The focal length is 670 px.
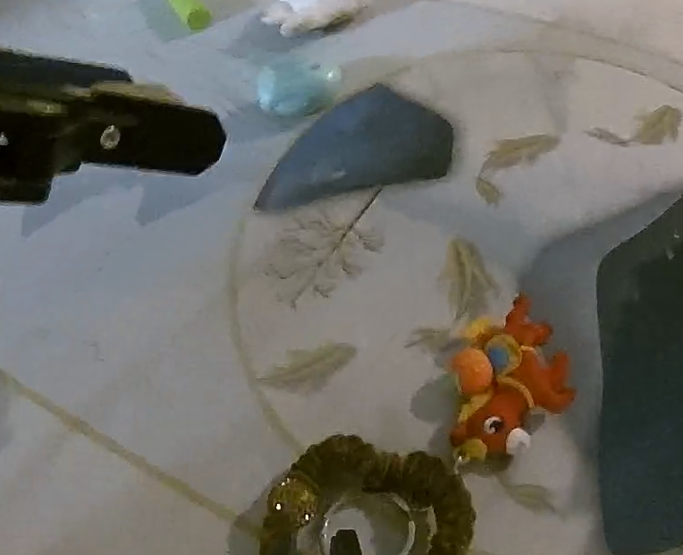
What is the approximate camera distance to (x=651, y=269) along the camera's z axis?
23.4 cm

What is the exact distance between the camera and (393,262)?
254 millimetres

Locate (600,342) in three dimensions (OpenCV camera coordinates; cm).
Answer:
(9.0, 2.0, 22.0)

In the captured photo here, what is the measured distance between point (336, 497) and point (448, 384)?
0.181 ft

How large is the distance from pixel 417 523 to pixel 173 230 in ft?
0.535

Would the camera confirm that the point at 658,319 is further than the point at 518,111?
No

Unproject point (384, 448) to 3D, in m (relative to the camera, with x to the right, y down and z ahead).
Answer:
(0.014, 0.055, 0.211)

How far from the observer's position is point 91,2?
44.2cm

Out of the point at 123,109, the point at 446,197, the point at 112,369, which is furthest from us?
the point at 446,197

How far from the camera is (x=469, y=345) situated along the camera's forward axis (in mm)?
223

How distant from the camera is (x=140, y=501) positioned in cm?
21.3

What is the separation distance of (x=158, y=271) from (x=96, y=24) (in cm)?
24.4

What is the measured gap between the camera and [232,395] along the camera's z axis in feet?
0.759

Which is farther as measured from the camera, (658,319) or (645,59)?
(645,59)

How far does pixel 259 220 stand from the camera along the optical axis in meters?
0.278

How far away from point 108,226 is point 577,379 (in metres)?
0.210

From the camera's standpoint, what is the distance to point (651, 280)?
9.13 inches

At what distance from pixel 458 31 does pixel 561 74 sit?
0.206 feet

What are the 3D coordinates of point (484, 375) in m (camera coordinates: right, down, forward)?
(0.045, 0.030, 0.207)

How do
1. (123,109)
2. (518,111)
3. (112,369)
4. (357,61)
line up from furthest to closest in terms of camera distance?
(357,61) > (518,111) > (112,369) > (123,109)

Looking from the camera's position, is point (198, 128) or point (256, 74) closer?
point (198, 128)

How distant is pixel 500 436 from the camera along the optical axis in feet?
0.648

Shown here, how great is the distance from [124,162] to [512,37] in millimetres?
245
